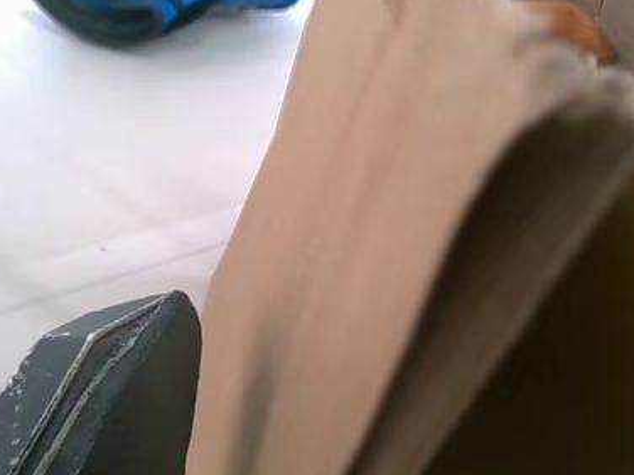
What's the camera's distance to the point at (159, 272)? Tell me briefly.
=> It's roughly 10.4 inches from the lens.
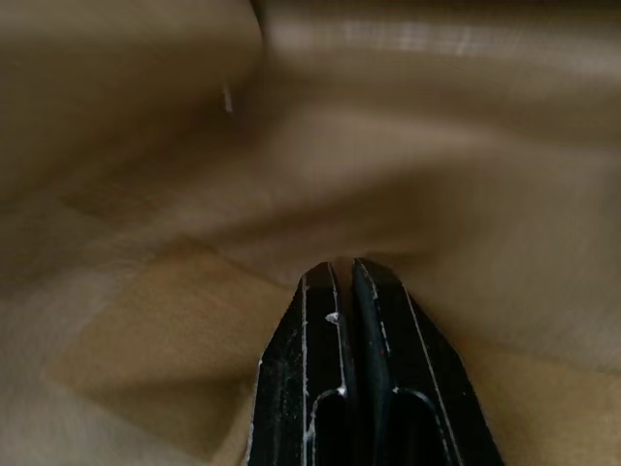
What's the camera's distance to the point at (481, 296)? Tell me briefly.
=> It's roughly 3.7 inches from the lens.
